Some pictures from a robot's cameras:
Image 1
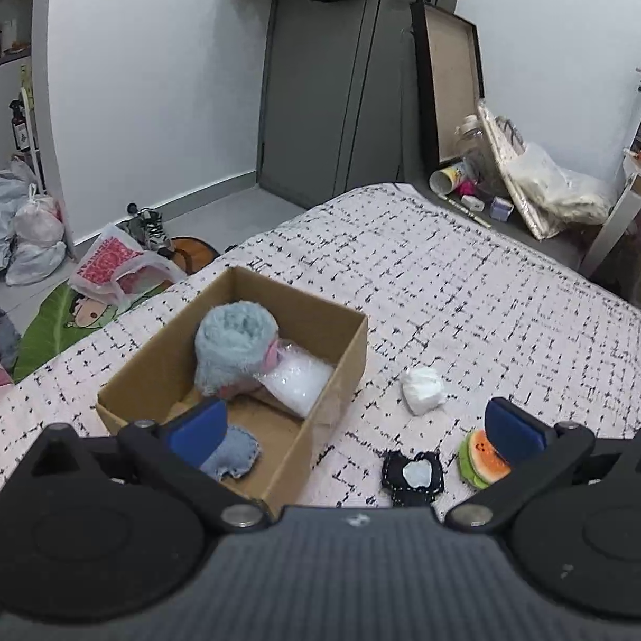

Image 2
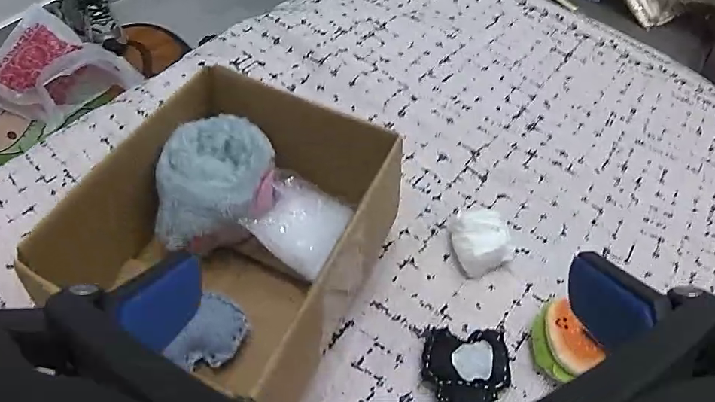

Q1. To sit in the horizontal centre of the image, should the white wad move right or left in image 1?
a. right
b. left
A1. b. left

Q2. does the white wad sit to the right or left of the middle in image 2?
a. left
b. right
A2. b. right

